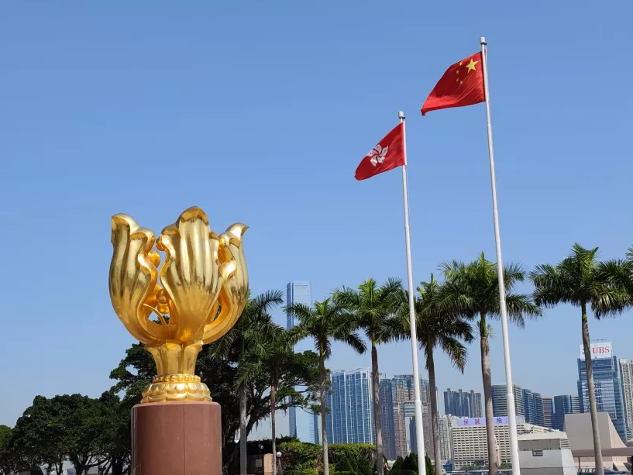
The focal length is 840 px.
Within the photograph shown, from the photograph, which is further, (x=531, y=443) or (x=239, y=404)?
(x=239, y=404)

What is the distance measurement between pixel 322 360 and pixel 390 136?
1237cm

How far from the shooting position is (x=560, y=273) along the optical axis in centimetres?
3052

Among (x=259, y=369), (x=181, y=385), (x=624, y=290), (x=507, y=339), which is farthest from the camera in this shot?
(x=259, y=369)

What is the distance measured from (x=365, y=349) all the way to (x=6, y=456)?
23383 mm

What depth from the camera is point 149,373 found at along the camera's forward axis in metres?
44.6

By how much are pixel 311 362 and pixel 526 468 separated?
37.3 ft

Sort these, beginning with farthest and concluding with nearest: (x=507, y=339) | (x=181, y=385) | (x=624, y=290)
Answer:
(x=624, y=290) → (x=507, y=339) → (x=181, y=385)

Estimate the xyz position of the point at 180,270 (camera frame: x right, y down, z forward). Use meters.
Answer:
(-2.56, 0.61, 15.74)

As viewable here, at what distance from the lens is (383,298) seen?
33177 millimetres

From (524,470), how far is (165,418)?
19713 mm

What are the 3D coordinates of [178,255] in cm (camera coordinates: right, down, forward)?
(-261, 34, 1578)

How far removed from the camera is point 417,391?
24.3 meters

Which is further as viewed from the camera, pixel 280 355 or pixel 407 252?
pixel 280 355

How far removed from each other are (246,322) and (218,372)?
17.3 feet

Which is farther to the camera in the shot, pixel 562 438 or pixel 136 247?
pixel 562 438

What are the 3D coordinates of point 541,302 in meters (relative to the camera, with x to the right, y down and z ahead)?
(8.21, 2.38, 30.72)

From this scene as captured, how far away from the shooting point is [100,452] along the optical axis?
44573mm

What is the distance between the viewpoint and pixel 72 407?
43.5 metres

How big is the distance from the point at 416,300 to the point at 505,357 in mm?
10864

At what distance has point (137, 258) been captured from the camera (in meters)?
16.0

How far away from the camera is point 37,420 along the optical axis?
42.0 m

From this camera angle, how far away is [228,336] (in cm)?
3796
